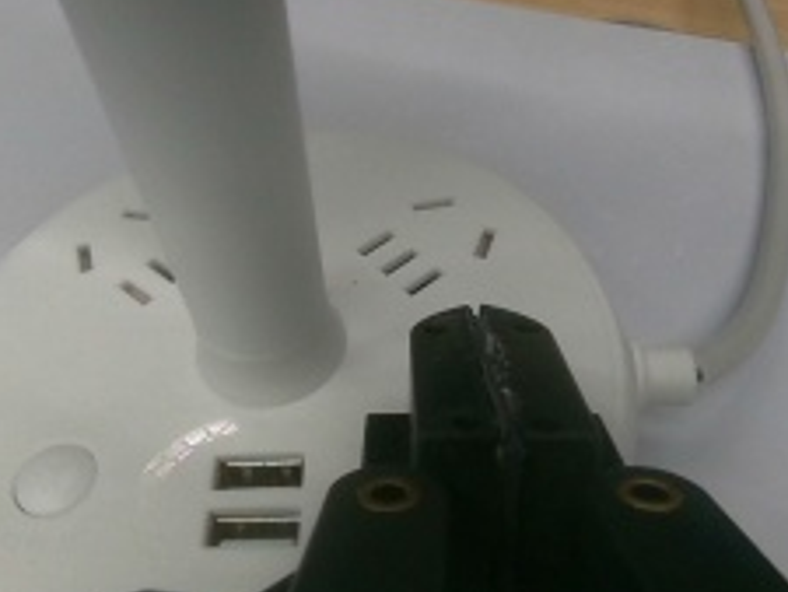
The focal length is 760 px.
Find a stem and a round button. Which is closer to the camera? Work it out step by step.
Stem: pixel (197, 141), depth ≈ 8.4 cm
Round button: pixel (57, 481), depth ≈ 11.3 cm
Depths: 8.4 < 11.3
Answer: stem
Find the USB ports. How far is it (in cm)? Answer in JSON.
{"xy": [257, 474], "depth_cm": 11.2}
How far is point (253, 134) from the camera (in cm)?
8.6
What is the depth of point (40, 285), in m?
0.137
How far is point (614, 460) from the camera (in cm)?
8.2
